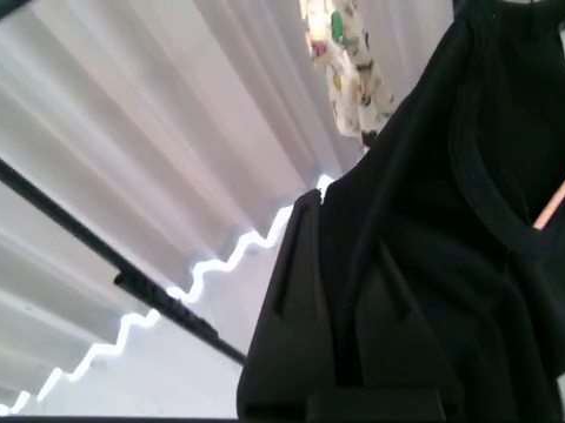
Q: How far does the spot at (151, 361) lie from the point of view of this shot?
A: About 1.42 meters.
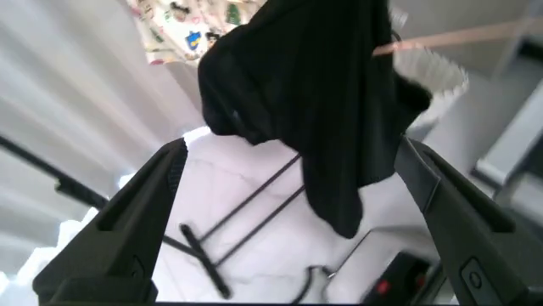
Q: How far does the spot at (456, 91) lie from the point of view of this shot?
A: About 0.87 meters.
